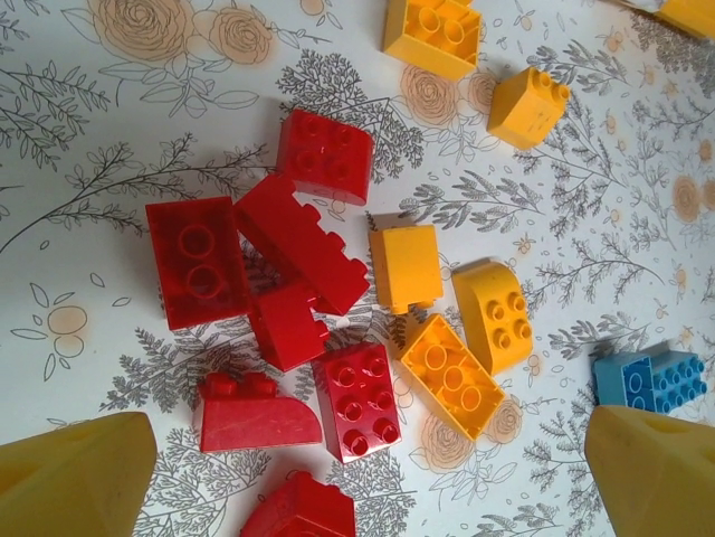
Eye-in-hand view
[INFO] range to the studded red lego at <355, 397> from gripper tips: 10.9 cm
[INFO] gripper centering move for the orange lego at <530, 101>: 9.4 cm to the right, 5.0 cm up
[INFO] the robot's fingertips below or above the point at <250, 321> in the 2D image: below
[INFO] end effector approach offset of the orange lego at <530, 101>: 19.4 cm
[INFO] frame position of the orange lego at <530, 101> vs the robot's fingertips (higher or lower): higher
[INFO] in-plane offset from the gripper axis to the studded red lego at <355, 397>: 0.5 cm to the left, 6.8 cm down
